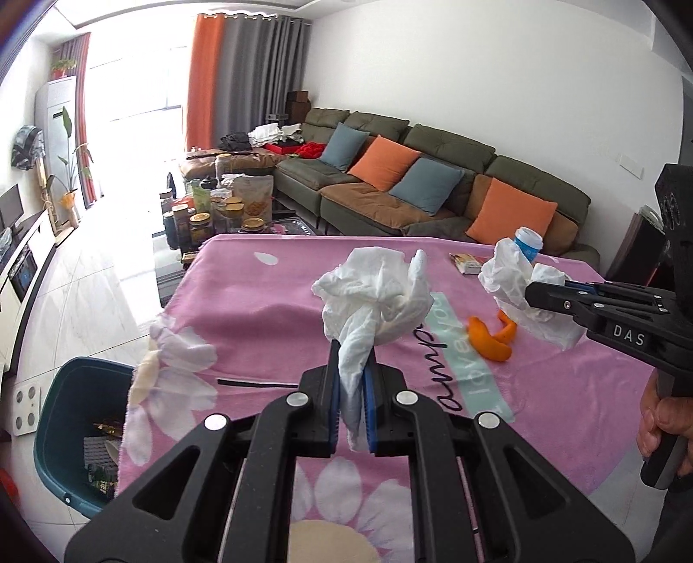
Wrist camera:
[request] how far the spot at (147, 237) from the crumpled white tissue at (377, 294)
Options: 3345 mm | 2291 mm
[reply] 2291 mm
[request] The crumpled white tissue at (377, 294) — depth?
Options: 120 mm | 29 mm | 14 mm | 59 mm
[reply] 120 mm
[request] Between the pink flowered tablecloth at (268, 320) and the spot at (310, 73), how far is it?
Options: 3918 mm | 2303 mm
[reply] 3918 mm
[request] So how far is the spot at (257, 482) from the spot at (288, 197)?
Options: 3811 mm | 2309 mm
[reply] 2309 mm
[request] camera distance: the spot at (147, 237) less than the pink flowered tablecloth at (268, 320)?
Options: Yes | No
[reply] No
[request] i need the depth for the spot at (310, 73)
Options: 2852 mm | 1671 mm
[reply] 2852 mm
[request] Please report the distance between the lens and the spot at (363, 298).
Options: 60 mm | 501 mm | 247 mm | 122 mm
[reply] 122 mm
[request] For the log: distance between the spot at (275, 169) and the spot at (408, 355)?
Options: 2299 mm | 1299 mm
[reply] 2299 mm
